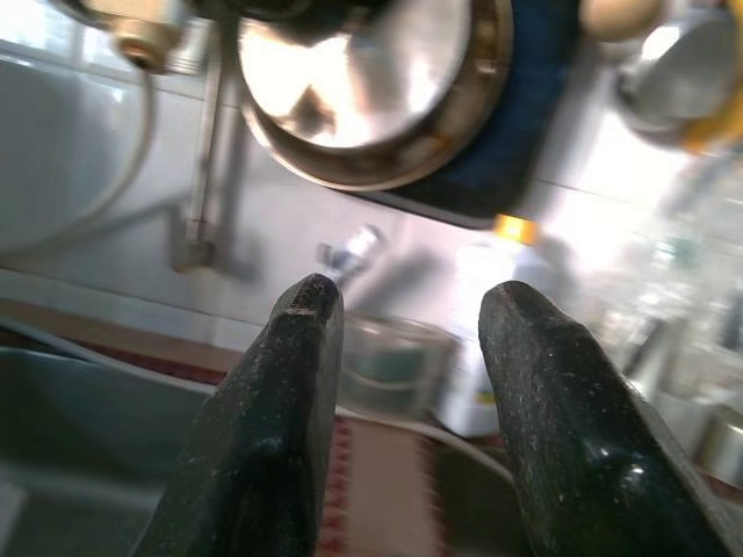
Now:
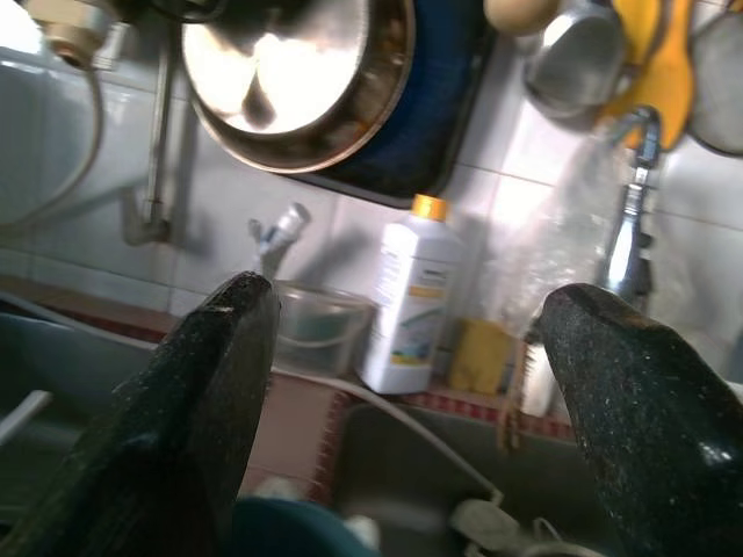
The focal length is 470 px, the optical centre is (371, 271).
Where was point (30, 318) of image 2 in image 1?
[58, 355]
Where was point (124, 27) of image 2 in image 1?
[207, 23]
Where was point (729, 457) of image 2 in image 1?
on the gripper
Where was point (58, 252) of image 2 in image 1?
[85, 277]
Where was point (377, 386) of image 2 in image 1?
[460, 429]
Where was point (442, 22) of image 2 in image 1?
[534, 26]
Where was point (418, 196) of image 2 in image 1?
[501, 216]
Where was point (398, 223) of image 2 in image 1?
[477, 245]
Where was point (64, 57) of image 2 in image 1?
[131, 57]
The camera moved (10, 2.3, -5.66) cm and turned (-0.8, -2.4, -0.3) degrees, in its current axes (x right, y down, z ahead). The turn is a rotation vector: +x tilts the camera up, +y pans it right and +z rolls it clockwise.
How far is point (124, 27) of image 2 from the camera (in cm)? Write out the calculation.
In image 1: (207, 23)
Lens distortion: small
Corrected for the turn = (207, 23) rotated by (0.8, 2.4, 0.3) degrees = (229, 17)
Shift in x = 229 - 124 = 105 px
Pixels from centre = 229 - 371 = -142 px
Depth = (focal length × move right - pixels from centre × move ahead) / shift = (470 × 10 - (-142) × (-5.66)) / 105 = (4700 - 803.72) / 105 = 3896.28 / 105 = 37.1 cm
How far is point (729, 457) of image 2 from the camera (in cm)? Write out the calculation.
In image 1: it moves with the camera, so can't triangulate
Depth ≈ 5.4 cm
